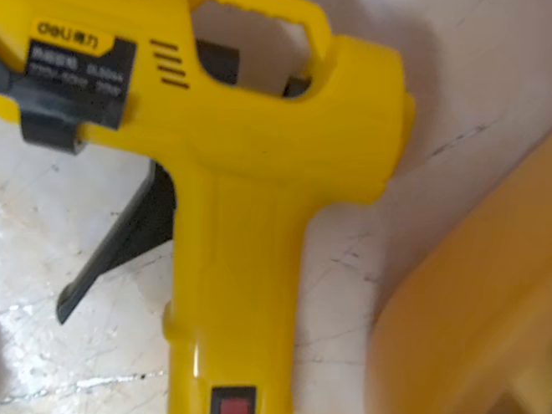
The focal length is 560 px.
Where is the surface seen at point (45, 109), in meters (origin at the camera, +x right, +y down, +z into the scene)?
(-0.047, -0.019, 0.110)

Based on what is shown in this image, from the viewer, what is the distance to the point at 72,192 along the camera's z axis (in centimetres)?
14.2

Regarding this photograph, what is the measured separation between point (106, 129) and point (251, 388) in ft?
0.22

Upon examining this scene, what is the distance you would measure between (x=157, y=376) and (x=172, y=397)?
0.02m

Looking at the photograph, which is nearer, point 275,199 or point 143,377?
point 275,199

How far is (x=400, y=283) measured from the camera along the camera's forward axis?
0.16 m

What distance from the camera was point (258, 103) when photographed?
12.1 centimetres

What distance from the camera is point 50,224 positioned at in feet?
0.47

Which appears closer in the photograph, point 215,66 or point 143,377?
point 215,66

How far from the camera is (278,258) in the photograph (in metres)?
0.13

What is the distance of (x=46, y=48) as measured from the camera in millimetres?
108

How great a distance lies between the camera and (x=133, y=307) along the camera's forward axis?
151 mm

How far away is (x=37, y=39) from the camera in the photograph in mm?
107

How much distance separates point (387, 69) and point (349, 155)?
0.064 feet

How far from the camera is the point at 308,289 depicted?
0.16 metres

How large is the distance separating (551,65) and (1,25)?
0.14 metres

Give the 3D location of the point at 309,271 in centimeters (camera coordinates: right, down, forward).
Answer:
(0.8, 1.6, 15.6)

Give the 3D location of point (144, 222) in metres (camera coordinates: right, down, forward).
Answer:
(-0.033, 0.003, 0.138)

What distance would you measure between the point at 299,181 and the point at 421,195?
0.04 meters
